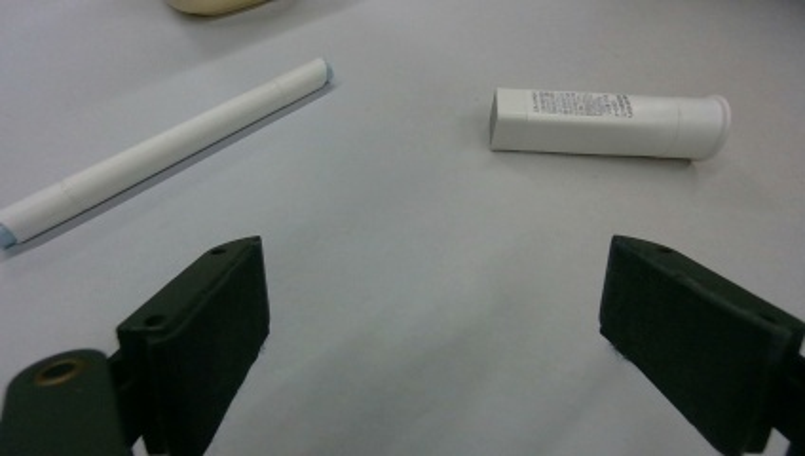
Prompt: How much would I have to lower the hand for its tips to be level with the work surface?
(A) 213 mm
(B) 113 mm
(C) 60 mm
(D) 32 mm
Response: (D) 32 mm

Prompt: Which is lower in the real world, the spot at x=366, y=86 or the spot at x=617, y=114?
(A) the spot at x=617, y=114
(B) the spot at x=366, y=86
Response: (B) the spot at x=366, y=86

